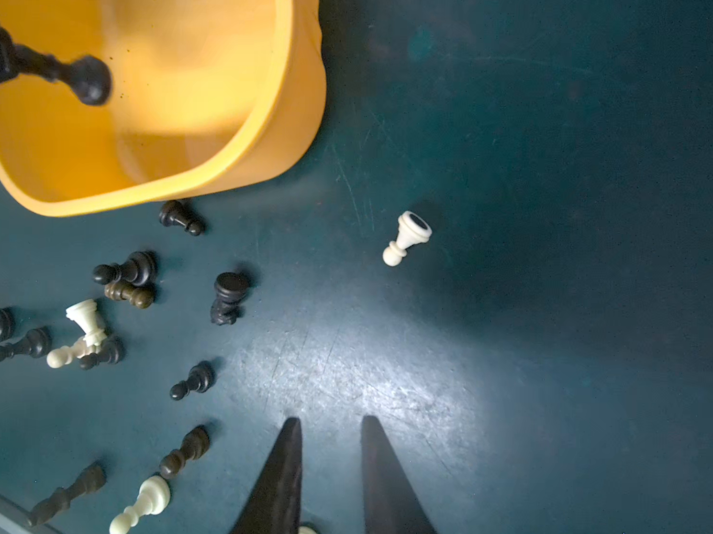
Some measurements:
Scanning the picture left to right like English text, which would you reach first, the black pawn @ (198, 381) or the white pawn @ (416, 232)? the black pawn
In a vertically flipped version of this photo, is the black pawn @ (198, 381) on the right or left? left
